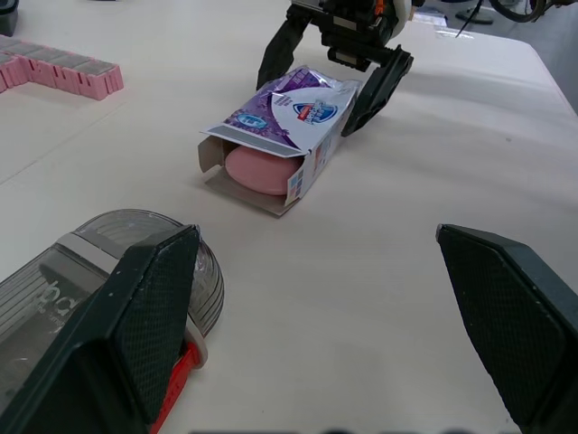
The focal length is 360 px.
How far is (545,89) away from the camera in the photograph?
1.310ft

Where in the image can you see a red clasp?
[176, 388]

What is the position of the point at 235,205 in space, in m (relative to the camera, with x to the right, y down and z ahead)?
(-0.033, -0.006, 0.209)

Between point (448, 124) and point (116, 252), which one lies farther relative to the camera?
point (448, 124)

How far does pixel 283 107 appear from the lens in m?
0.226

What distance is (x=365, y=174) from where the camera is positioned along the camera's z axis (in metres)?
0.244

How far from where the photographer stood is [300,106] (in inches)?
9.03

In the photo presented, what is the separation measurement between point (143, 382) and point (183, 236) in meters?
0.036

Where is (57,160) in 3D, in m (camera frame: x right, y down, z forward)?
(-0.151, -0.036, 0.226)

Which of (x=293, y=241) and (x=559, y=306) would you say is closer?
(x=559, y=306)

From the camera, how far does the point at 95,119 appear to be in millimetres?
267

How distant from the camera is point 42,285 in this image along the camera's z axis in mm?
118

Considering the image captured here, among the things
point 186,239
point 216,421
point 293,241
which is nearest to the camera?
point 186,239

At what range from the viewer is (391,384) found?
0.133 metres

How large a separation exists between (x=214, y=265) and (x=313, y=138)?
10.3cm

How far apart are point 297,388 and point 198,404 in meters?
0.036

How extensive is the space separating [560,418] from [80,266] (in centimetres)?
13.7

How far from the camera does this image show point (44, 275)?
0.120 metres
